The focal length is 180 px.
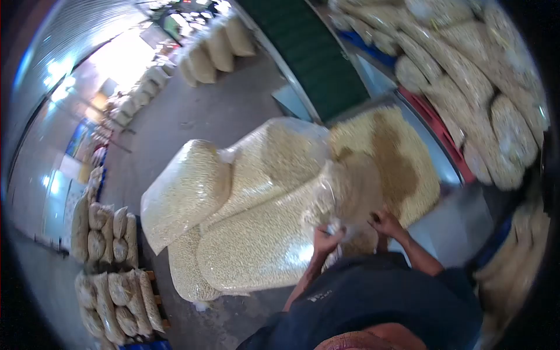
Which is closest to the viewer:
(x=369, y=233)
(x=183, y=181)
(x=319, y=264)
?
(x=319, y=264)

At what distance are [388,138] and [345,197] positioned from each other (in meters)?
1.24

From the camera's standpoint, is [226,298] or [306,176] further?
[226,298]

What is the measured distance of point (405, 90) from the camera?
146.4 cm

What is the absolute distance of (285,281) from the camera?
31.59 inches

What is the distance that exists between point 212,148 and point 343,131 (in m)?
1.15

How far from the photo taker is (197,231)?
115.4 cm

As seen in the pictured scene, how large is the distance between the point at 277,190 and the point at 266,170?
0.13m

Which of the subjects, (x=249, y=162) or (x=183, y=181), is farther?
(x=249, y=162)

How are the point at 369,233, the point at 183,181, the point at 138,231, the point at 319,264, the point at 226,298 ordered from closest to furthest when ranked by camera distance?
the point at 319,264 → the point at 369,233 → the point at 183,181 → the point at 226,298 → the point at 138,231

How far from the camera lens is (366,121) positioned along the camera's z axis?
1638 mm

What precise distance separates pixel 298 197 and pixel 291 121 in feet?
2.10

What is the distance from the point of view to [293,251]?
79.4cm

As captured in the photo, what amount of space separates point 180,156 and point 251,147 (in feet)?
1.48

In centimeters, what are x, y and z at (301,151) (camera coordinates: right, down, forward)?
(14.0, -14.3, 124.0)

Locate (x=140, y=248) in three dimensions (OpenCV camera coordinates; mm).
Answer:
(-2611, 1438, 2347)

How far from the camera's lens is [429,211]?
3.663 ft

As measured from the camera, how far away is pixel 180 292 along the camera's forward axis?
1.01 meters

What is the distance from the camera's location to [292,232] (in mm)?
821

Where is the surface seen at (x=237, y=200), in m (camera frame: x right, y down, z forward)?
(-0.264, 0.173, 1.048)

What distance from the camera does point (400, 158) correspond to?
140.5cm

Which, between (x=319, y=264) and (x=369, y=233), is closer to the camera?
(x=319, y=264)

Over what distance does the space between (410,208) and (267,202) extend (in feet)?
3.63
